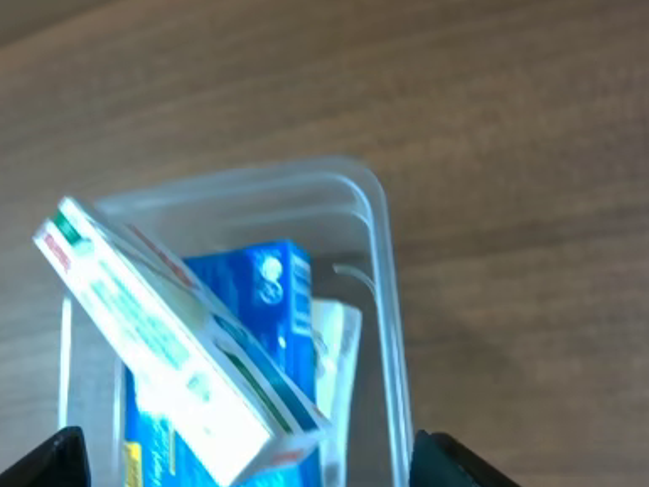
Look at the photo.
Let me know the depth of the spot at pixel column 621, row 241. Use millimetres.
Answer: 266 mm from the camera.
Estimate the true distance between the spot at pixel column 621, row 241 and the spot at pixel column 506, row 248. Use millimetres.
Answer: ~49 mm
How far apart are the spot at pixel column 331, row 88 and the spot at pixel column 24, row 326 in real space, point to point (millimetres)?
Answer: Around 245 mm.
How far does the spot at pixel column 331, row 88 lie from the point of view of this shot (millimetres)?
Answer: Depth: 322 mm.
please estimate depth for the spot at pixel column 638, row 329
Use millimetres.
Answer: 255 mm from the camera.
